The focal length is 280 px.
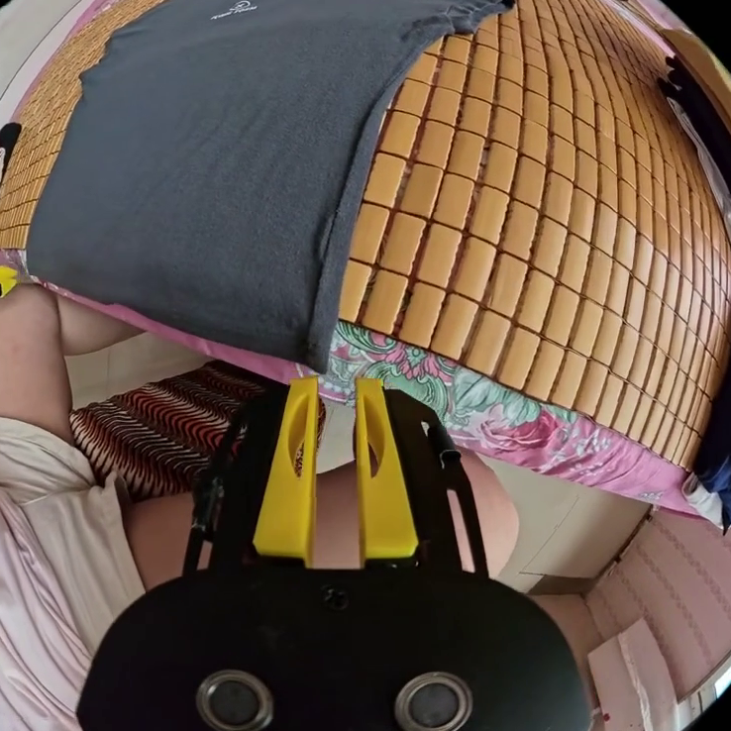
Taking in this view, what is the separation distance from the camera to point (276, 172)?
146 mm

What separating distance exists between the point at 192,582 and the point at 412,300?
0.518ft

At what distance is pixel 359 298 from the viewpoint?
0.529ft

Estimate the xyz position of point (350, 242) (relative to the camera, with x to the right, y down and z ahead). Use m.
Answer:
(-0.008, -0.072, 0.155)

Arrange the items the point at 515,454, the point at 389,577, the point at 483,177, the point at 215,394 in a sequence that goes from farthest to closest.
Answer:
the point at 215,394 → the point at 515,454 → the point at 483,177 → the point at 389,577

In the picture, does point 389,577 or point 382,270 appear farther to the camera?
point 382,270

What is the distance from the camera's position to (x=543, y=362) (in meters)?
0.158

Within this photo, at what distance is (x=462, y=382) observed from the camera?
0.170m

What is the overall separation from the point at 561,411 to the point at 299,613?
7.65 inches

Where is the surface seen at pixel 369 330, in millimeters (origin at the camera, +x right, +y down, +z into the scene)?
(3, -21, 165)

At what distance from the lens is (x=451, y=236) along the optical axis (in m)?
0.151

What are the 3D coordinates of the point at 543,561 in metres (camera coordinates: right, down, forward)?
(0.723, 0.742, 0.799)

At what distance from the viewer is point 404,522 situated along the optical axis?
6.2 cm

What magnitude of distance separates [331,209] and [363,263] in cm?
3.8

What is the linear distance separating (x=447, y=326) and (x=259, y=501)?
0.444ft

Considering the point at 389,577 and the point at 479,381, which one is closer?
the point at 389,577

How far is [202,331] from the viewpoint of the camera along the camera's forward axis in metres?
0.178

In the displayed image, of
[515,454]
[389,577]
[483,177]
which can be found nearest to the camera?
[389,577]

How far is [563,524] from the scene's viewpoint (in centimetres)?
74.7

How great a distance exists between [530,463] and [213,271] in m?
0.280

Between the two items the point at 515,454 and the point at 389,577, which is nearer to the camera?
the point at 389,577

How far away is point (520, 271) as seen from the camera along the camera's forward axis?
15.1 centimetres

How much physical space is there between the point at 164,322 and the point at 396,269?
7.06 inches
